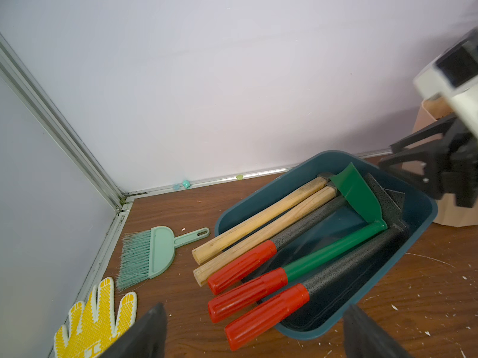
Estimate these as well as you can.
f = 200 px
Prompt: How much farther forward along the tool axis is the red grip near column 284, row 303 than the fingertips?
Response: Around 9.6 cm.

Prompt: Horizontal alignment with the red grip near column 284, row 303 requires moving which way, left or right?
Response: Right.

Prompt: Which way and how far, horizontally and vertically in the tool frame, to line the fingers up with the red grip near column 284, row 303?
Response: 3.9 cm right and 12.7 cm down.

